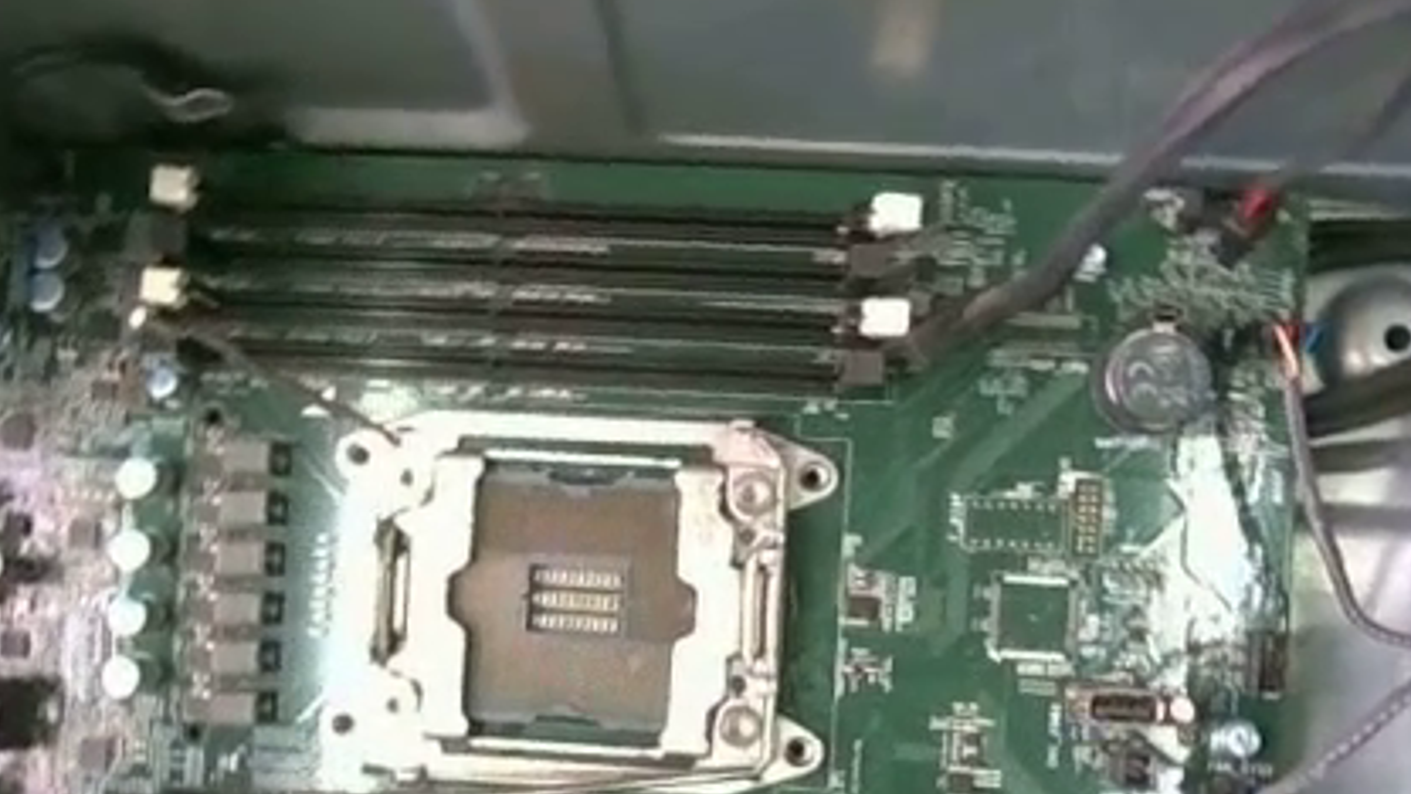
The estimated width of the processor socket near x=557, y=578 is 9.2 cm.
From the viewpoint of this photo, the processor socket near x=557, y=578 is 27.5 cm away.
